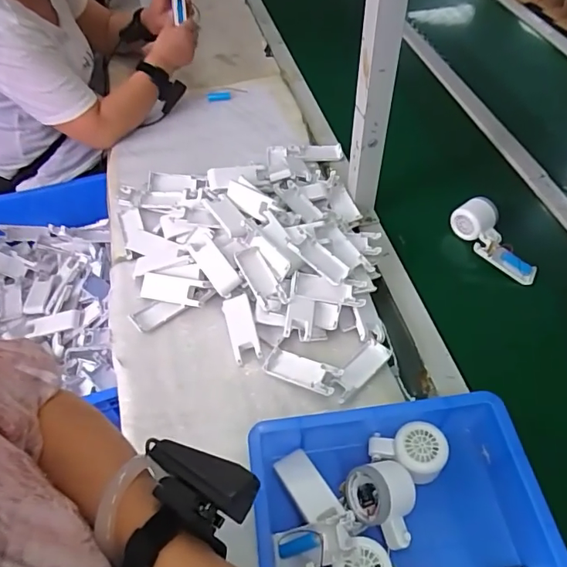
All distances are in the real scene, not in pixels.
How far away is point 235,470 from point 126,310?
0.459 meters

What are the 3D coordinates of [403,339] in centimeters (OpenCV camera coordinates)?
(16.9, 7.9, 67.5)

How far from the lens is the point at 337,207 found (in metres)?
0.809

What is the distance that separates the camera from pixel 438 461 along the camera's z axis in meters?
0.515

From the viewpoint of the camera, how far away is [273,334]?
69.2 cm

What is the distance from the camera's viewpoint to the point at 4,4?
2.963 feet

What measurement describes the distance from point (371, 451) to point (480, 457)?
0.435 feet

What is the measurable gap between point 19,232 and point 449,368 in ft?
2.856

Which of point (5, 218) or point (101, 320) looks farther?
point (5, 218)

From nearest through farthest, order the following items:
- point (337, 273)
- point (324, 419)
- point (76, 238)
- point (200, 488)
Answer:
point (200, 488) < point (324, 419) < point (337, 273) < point (76, 238)

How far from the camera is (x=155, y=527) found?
0.940 ft

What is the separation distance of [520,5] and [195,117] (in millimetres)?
1038

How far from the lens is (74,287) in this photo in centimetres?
91.2

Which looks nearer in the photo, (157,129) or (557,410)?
(557,410)

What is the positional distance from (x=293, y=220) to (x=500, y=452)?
42.0cm

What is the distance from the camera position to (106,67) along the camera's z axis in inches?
45.49

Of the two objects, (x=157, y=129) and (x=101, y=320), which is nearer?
(x=101, y=320)

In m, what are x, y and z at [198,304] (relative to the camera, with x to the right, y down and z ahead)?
(-0.125, 0.031, 0.710)

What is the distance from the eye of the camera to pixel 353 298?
67.8 centimetres

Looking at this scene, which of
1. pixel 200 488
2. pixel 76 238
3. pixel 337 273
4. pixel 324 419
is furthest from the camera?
pixel 76 238

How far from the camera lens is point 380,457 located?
1.764 ft

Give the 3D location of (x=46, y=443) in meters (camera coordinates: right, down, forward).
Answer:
(-0.170, 0.114, 0.344)

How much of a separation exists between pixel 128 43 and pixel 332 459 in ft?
3.399
